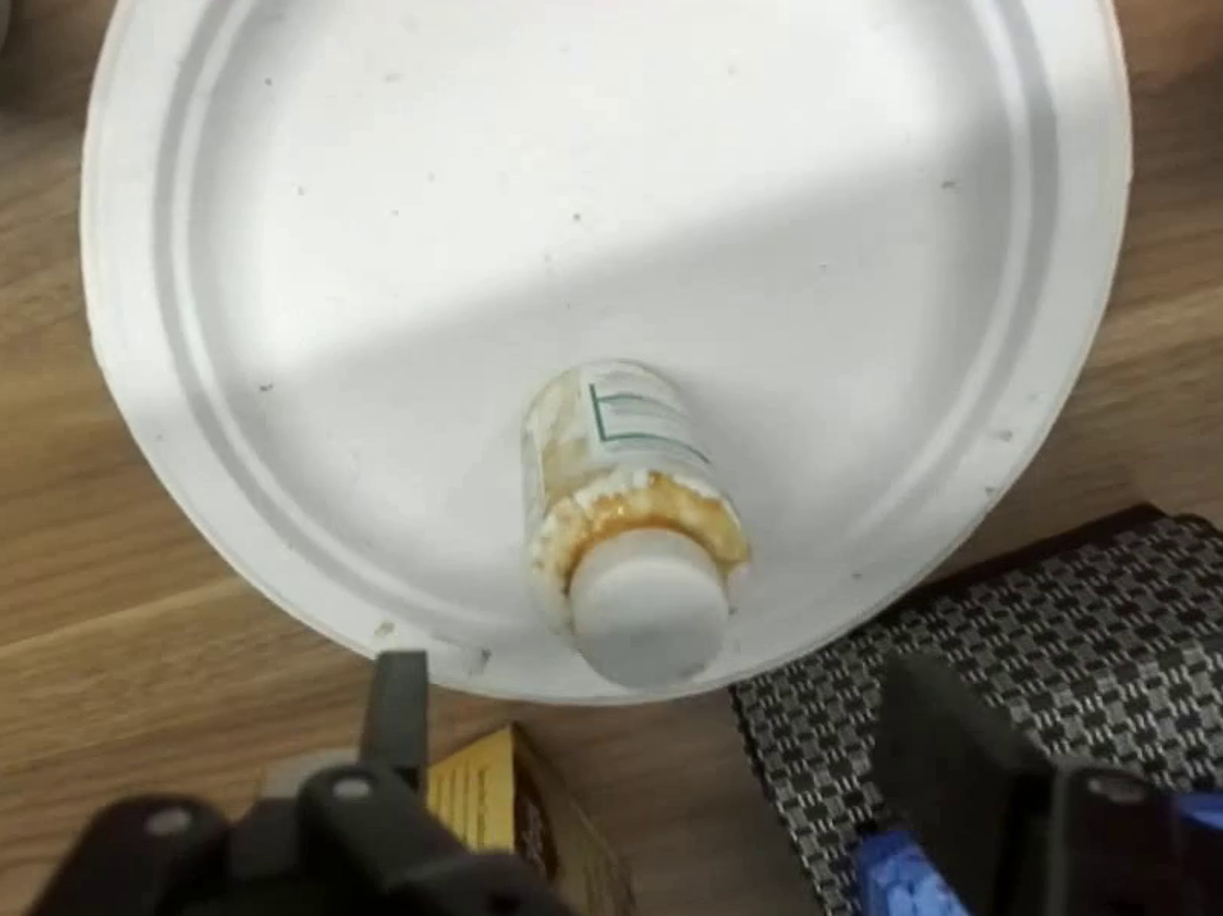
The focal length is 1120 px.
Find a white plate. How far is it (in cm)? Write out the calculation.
Pixel: (429, 196)
Opposite edges: (96, 351), (1087, 351)
Size in the image = 1087 − 96 = 991 px
Real size ≈ 21.7 cm
Distance = focal length × real size ÷ size in the image = 1120 × 21.7 ÷ 991 = 24.5 cm
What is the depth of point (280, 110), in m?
0.243
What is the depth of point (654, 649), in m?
0.182
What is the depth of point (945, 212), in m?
0.245
